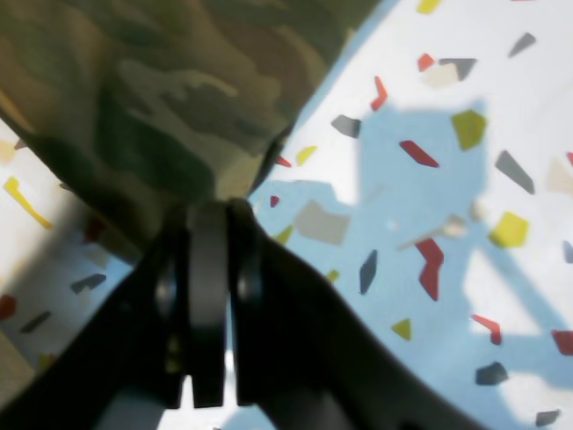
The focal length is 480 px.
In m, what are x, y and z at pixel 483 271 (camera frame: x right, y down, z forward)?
(0.067, 0.020, 0.177)

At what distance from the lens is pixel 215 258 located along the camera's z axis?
0.09 meters

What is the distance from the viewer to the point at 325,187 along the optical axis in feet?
0.59

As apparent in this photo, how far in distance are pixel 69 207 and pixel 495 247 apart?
160 mm

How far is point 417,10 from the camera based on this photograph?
18.2cm

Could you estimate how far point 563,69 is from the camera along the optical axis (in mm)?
178

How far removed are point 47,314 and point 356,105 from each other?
0.15 m

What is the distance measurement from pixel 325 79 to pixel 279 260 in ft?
0.36

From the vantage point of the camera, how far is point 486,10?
180 mm

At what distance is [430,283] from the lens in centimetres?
17.8

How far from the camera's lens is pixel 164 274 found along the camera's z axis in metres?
0.09

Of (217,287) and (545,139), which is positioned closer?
(217,287)

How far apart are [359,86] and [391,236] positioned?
55 millimetres

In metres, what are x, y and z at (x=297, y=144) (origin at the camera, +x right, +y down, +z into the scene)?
(0.003, -0.026, 0.182)

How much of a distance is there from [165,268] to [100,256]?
0.11 metres

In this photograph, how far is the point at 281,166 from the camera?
0.597 feet

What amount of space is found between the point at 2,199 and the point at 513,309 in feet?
0.66

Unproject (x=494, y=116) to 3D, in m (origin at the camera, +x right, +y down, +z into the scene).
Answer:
(0.070, -0.033, 0.179)

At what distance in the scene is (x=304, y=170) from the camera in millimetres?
182
